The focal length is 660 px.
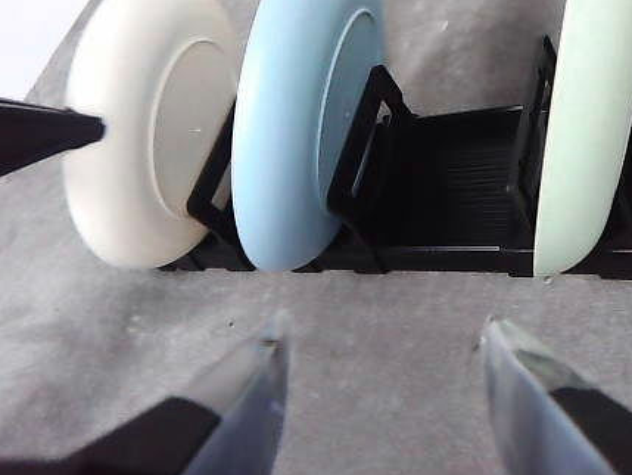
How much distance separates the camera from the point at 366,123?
16.16 inches

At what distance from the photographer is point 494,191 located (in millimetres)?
408

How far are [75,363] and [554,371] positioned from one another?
52.6 centimetres

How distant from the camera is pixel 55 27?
102.9 centimetres

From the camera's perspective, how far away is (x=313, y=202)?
14.17 inches

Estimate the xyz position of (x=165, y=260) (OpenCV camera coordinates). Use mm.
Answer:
(-103, 15, 477)

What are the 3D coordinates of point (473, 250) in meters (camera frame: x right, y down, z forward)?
(0.090, 0.007, 0.372)

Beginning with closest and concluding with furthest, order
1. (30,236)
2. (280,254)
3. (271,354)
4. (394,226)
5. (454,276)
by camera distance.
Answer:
(271,354)
(280,254)
(454,276)
(394,226)
(30,236)

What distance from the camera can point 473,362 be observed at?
362 millimetres

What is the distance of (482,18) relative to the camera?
507mm

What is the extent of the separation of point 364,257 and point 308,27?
16.3 cm

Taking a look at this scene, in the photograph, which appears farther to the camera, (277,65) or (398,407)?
(398,407)

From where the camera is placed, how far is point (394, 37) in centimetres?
56.0

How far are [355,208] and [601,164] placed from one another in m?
0.19

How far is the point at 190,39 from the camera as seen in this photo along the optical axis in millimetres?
430

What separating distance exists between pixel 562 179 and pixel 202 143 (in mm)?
294

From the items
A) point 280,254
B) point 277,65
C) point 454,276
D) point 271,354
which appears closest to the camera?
point 271,354

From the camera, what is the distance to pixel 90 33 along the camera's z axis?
400mm

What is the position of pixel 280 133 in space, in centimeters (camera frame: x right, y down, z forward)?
(-1.6, -4.9, 31.1)

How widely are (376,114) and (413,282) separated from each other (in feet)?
0.36

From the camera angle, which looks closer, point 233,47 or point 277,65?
point 277,65

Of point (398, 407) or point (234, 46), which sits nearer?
point (398, 407)

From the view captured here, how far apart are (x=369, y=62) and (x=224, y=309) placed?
0.21 meters
